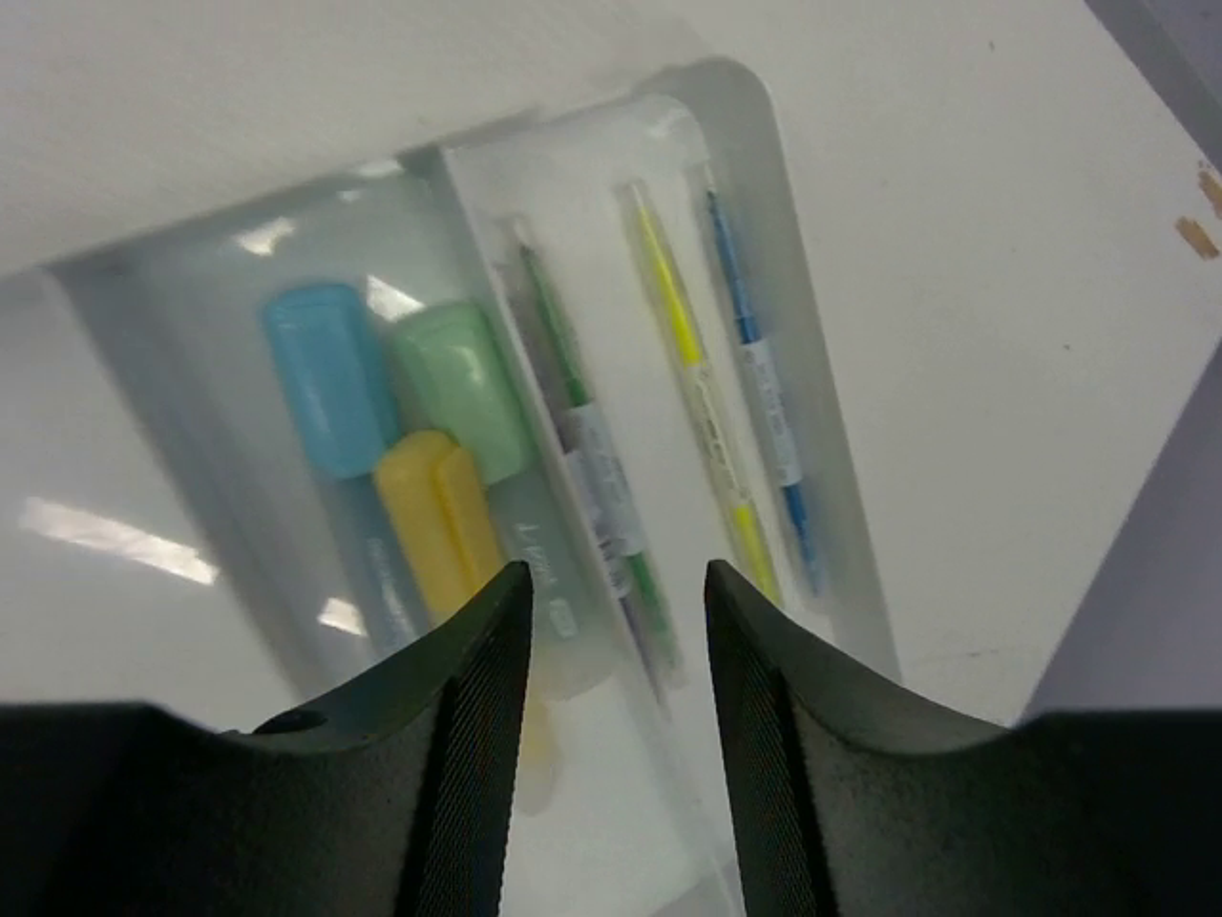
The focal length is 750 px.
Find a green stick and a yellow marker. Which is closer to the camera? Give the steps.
Green stick: pixel (592, 446), depth ≈ 21.6 cm
Yellow marker: pixel (430, 520), depth ≈ 18.2 cm
Comparison: 18.2 < 21.6
Closer: yellow marker
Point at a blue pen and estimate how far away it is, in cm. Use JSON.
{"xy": [768, 411], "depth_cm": 23.2}
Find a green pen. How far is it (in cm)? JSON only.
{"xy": [589, 486], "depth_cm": 21.8}
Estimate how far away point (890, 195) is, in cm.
24.2
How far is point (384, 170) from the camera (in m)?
0.18
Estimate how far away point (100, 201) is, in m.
0.17
